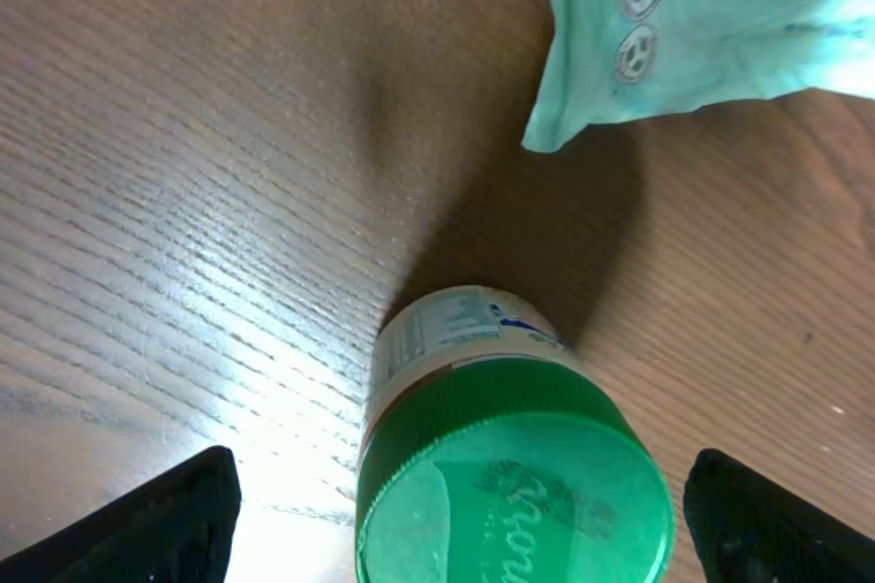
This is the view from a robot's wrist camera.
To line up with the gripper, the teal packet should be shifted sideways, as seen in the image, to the left.
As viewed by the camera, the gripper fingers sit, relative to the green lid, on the left.
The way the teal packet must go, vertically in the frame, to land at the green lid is down.
